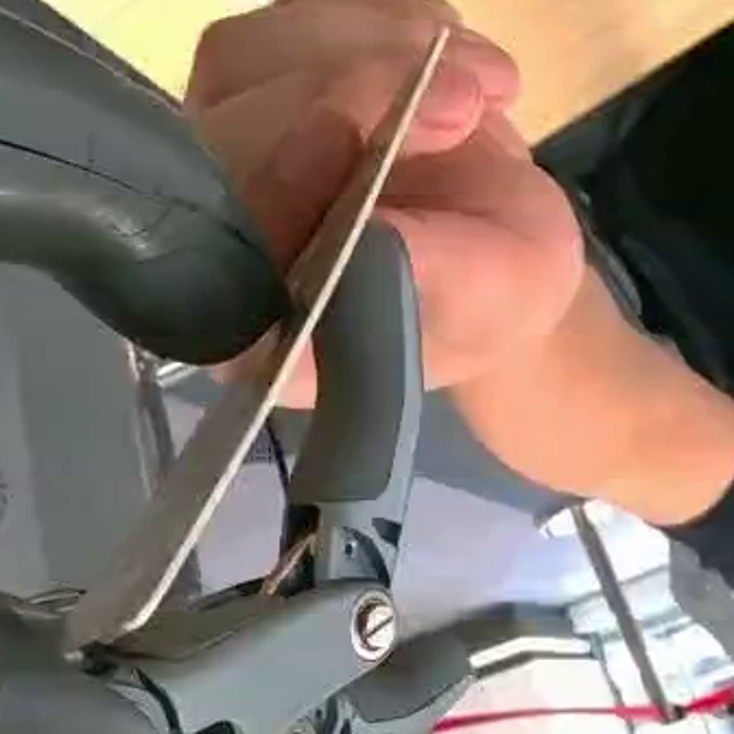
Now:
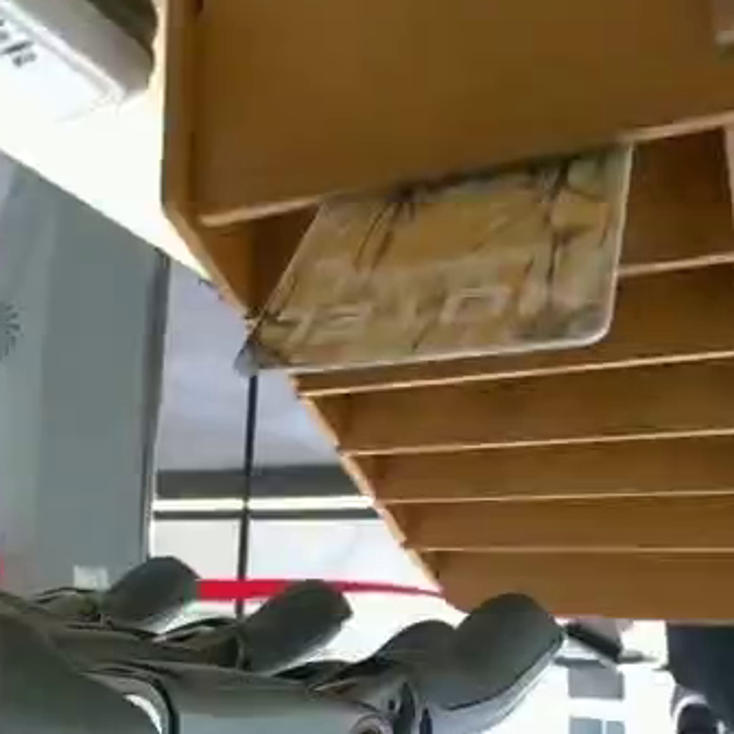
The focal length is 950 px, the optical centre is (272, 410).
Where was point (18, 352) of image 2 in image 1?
[12, 509]
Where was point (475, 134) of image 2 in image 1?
out of view
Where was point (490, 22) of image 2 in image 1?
out of view
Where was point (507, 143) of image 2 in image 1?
out of view
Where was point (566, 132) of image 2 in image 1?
out of view
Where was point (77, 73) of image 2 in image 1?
out of view
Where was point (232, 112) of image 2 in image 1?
out of view
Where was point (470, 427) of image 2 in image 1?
out of view
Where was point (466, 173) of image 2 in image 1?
out of view
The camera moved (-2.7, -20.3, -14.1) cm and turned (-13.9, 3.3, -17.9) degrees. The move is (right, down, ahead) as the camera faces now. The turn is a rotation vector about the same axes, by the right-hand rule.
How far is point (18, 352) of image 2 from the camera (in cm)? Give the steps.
Match in image 1: (12, 509)
Lens distortion: small
Without the rotation = (12, 509) rotated by (13.9, -3.3, 17.9) degrees = (-34, 184)
Shift in y = 184 − 352 = -168 px
Pixels from centre = 184 − 410 = -226 px
Depth = (focal length × move down − pixels from centre × move ahead) / shift = (950 × (-20.3) − (-226) × (-14.1)) / (-168) = (-19285 − 3186.6) / (-168) = -22471.6 / (-168) = 133.8 cm
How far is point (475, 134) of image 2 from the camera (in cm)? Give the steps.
Match in image 1: out of view, so can't triangulate
Estimated depth ≈ 15.3 cm
